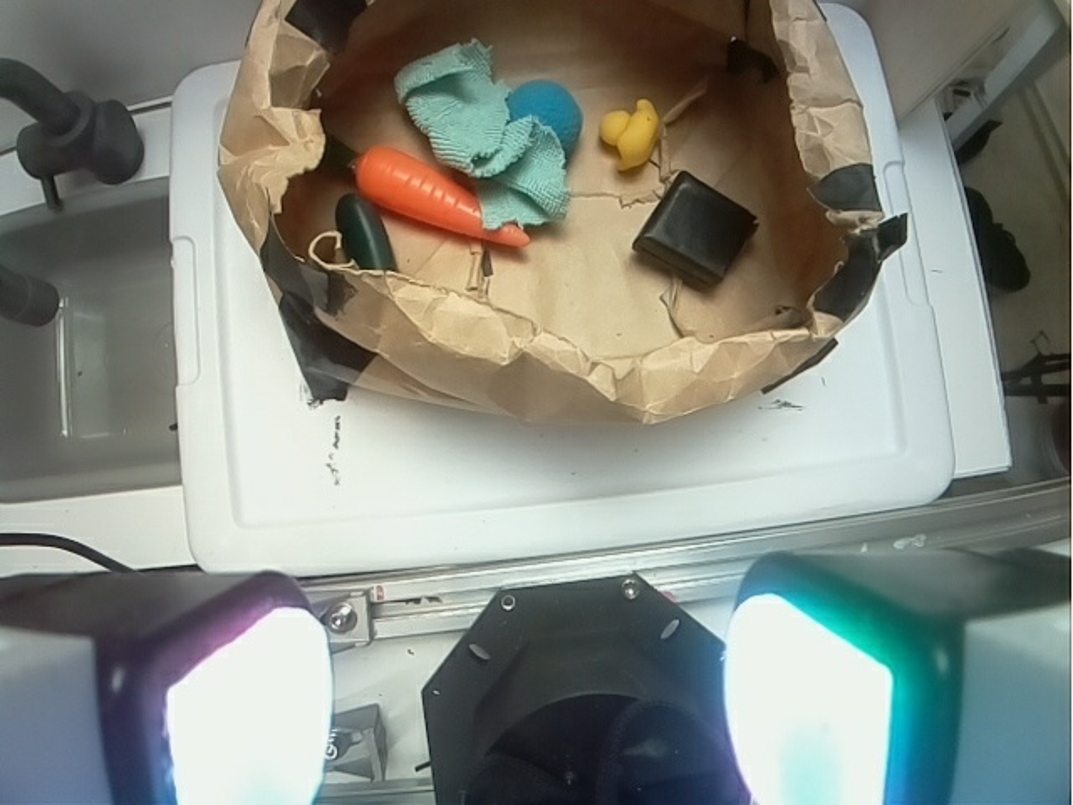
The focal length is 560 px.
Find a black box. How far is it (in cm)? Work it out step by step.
Location: (696, 230)
Edges: (656, 208), (736, 259)
Size in the image = √((736 - 656)² + (259 - 208)²) = 95 px
True size ≈ 4.9 cm
Distance = focal length · true size / size in the image = 560 · 4.9 / 95 = 28.9 cm
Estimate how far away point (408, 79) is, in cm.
28.0
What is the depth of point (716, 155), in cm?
30.5
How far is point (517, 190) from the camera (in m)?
0.28
